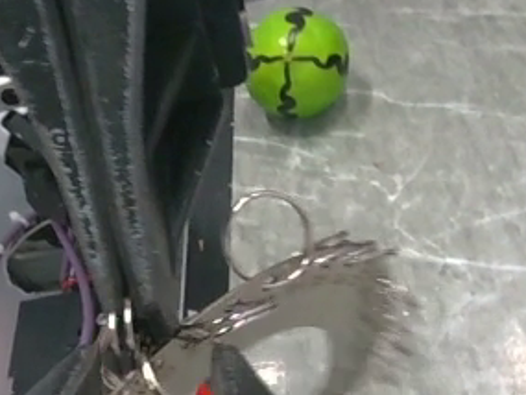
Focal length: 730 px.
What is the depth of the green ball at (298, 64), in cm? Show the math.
Actual size: about 7.8 cm
Edges: (298, 8), (298, 117)
Size in pixels = 117 - 8 = 109 px
Distance = focal length * actual size / size in pixels = 730 * 7.8 / 109 = 52.2 cm
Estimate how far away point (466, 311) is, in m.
0.447
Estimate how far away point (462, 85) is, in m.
0.547
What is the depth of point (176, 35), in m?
0.173
